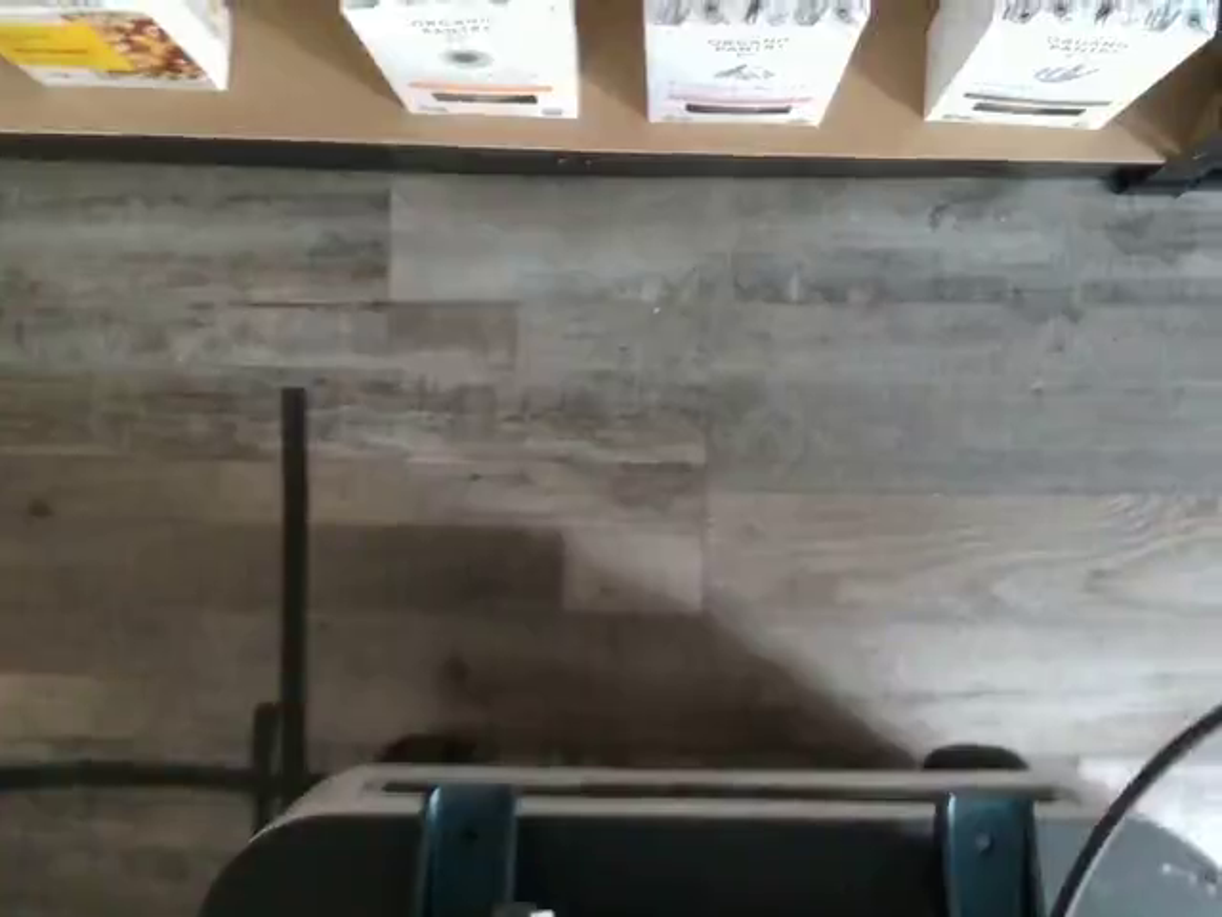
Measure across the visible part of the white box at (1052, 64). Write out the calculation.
True size: about 15.8 cm
Edges: (928, 64), (1175, 64)
Apparent size = 1175 - 928 = 247 px
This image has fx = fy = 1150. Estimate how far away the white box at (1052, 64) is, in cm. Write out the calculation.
Distance = focal length * true size / apparent size = 1150 * 15.8 / 247 = 73.6 cm
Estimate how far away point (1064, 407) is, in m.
0.88
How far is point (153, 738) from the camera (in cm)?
89.3
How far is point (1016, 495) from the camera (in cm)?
87.5
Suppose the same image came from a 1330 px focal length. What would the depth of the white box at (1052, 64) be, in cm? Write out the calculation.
Distance = focal length * true size / apparent size = 1330 * 15.8 / 247 = 85.1 cm
